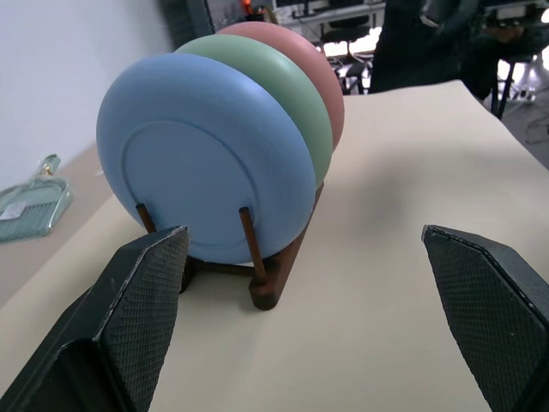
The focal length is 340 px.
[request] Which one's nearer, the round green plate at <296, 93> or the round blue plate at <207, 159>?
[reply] the round blue plate
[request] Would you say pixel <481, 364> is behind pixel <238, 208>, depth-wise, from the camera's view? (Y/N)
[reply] N
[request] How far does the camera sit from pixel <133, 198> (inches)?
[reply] approximately 10.9 inches
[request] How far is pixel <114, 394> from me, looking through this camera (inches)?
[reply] approximately 2.4 inches
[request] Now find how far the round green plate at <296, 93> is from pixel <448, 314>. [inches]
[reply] approximately 8.6 inches
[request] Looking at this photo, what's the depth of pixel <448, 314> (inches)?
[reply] approximately 3.5 inches
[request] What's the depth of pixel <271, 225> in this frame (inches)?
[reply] approximately 9.9 inches
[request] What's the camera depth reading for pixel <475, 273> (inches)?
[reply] approximately 3.0 inches
